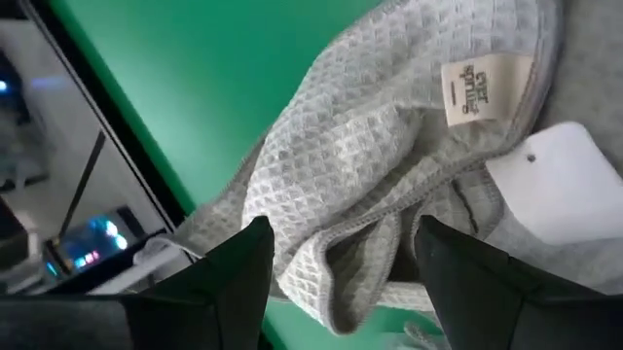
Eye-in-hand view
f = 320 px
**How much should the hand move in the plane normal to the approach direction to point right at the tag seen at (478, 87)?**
5.0 cm to the right and 4.7 cm up

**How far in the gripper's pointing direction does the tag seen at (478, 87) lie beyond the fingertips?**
Roughly 2.2 cm

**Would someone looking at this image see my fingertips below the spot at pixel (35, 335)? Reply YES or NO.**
NO

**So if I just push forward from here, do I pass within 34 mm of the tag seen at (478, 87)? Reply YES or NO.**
NO

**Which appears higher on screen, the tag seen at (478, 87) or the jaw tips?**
The tag seen at (478, 87)

